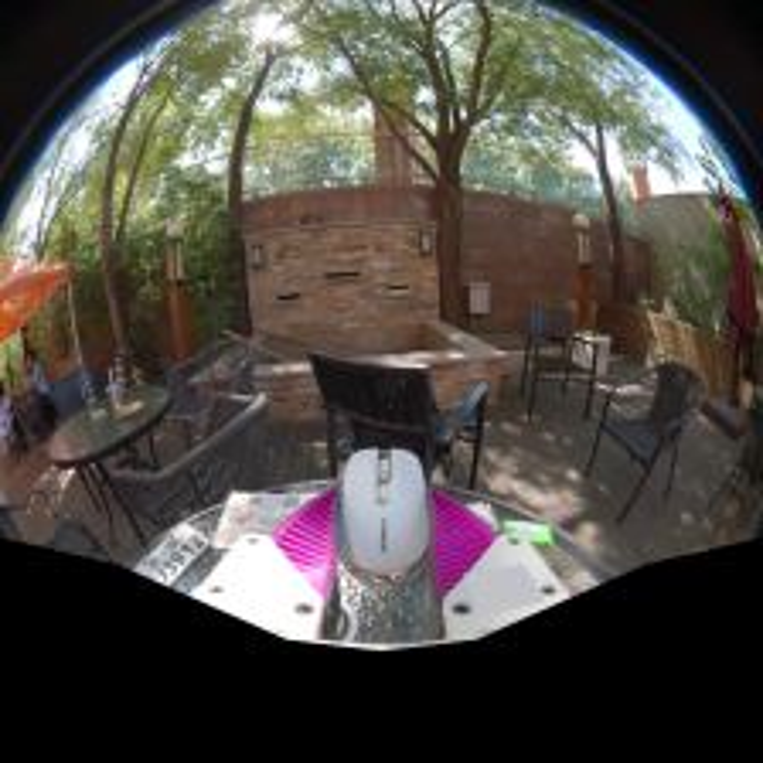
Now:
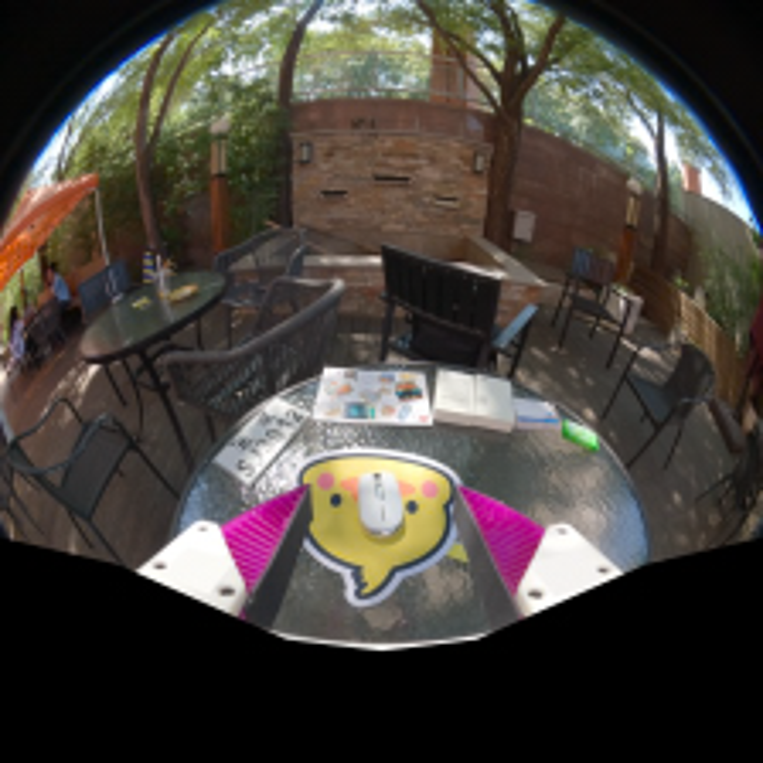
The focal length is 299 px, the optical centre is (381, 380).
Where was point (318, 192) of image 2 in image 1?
[273, 297]
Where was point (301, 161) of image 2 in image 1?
[255, 265]
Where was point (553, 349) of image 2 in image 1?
[524, 418]
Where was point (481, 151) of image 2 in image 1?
[426, 230]
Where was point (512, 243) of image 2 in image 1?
[471, 319]
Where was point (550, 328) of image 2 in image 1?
[518, 397]
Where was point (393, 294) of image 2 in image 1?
[329, 401]
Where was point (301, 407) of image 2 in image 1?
[203, 533]
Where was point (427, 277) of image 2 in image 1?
[355, 379]
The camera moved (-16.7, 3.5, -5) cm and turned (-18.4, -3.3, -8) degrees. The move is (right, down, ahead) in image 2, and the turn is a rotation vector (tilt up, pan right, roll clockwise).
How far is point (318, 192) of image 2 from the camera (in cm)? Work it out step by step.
Same point in image 1: (273, 297)
Lens distortion: too large to triangulate
Depth by eye ≈ 328.7 cm
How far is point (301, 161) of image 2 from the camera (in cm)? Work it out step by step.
Same point in image 1: (255, 265)
Lens distortion: too large to triangulate
Depth by eye ≈ 298.5 cm
